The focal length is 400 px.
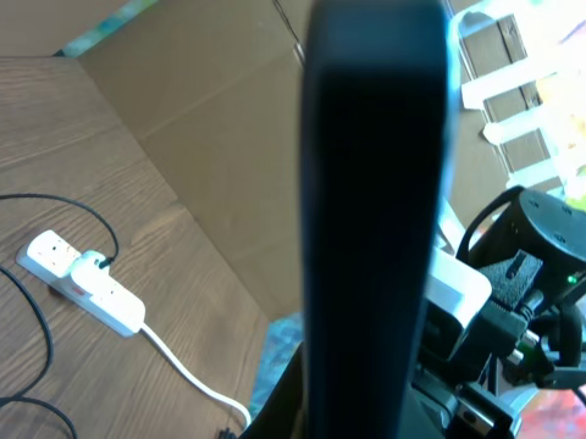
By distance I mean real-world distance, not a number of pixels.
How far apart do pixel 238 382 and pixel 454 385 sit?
762 mm

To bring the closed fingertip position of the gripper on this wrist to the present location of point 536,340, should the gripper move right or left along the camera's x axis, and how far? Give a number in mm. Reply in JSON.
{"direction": "right", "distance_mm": 155}

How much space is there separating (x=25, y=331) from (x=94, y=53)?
630 millimetres

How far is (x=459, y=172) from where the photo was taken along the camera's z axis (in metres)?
0.924

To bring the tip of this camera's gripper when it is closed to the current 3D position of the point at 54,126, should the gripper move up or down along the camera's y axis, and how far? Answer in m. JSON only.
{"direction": "up", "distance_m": 0.203}

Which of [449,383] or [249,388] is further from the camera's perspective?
[249,388]

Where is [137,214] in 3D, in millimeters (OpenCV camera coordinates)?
(-315, -11, 840)

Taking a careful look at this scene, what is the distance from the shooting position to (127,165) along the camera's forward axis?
890mm

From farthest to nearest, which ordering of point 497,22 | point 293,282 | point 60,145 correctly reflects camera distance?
point 293,282
point 497,22
point 60,145

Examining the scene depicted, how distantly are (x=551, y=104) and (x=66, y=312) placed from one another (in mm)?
1021

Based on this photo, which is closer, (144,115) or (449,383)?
(449,383)

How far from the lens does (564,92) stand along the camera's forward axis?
0.830 m

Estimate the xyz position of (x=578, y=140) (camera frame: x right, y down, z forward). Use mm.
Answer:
(670, -186, 868)

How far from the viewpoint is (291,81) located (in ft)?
2.883

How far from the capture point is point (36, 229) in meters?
0.620

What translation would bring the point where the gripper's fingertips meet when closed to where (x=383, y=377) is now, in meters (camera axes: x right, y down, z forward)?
(0.004, -0.012, -0.042)

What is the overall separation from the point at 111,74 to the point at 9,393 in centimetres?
67.9

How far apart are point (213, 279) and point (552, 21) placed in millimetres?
943

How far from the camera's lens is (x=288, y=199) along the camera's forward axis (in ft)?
3.244

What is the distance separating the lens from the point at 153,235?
2.793 feet

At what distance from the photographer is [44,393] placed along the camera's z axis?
520 mm

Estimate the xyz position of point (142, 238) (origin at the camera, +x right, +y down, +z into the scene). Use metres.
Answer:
(-0.298, 0.038, 0.821)

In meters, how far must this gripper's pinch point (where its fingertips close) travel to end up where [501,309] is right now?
0.089

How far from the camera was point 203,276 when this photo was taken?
94.2cm

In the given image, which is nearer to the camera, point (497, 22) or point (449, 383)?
point (449, 383)

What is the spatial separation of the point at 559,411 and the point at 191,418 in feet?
3.855

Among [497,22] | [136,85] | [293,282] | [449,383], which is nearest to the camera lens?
[449,383]
